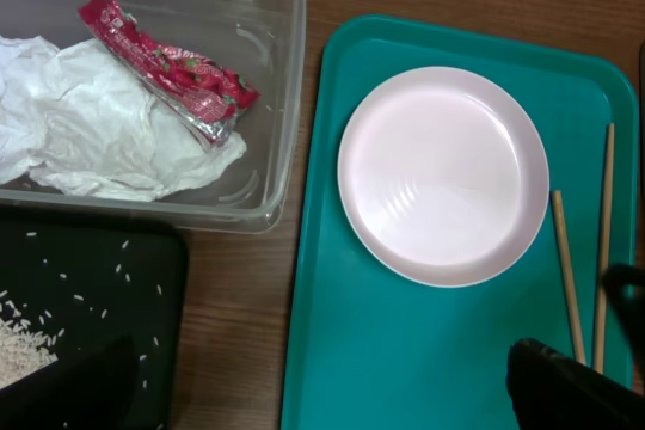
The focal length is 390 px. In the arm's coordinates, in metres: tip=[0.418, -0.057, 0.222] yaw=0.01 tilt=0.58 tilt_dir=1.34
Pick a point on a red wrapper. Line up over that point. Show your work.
Red wrapper: at (200, 87)
Going straight down, the gripper lands at: (279, 287)
Error right in the image ≈ -0.064 m
Error up in the image ≈ 0.148 m
Image right, in the arm's axes = (cos(yaw), sin(yaw)) = (cos(0.01), sin(0.01)) = (1.000, 0.010)
Image up, in the arm's axes = (-sin(yaw), cos(yaw)) = (-0.010, 1.000)
Move = error right · image right + error up · image up = -0.064 · (1.000, 0.010) + 0.148 · (-0.010, 1.000) = (-0.065, 0.147) m
New position = tip + move = (0.418, -0.057) + (-0.065, 0.147) = (0.353, 0.090) m
Length of the move = √((-0.065)² + 0.147²) = 0.161 m
Lined up before the move (within 0.02 m)? 0.161 ≥ 0.02, so no
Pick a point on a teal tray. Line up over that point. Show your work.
Teal tray: at (399, 344)
Going straight down, the gripper lands at: (279, 287)
Error right in the image ≈ 0.102 m
Error up in the image ≈ -0.047 m
Image right, in the arm's axes = (cos(yaw), sin(yaw)) = (cos(0.01), sin(0.01)) = (1.000, 0.010)
Image up, in the arm's axes = (-sin(yaw), cos(yaw)) = (-0.010, 1.000)
Move = error right · image right + error up · image up = 0.102 · (1.000, 0.010) + (-0.047) · (-0.010, 1.000) = (0.102, -0.046) m
New position = tip + move = (0.418, -0.057) + (0.102, -0.046) = (0.520, -0.103) m
Length of the move = √(0.102² + (-0.046)²) = 0.112 m
Lined up before the move (within 0.02 m)? 0.112 ≥ 0.02, so no
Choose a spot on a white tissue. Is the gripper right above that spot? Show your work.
White tissue: at (73, 126)
Going straight down, the gripper lands at: (279, 287)
Error right in the image ≈ -0.153 m
Error up in the image ≈ 0.117 m
Image right, in the arm's axes = (cos(yaw), sin(yaw)) = (cos(0.01), sin(0.01)) = (1.000, 0.010)
Image up, in the arm's axes = (-sin(yaw), cos(yaw)) = (-0.010, 1.000)
Move = error right · image right + error up · image up = -0.153 · (1.000, 0.010) + 0.117 · (-0.010, 1.000) = (-0.154, 0.115) m
New position = tip + move = (0.418, -0.057) + (-0.154, 0.115) = (0.264, 0.058) m
Length of the move = √((-0.154)² + 0.115²) = 0.192 m
Lined up (within 0.02 m)? 0.192 ≥ 0.02, so no
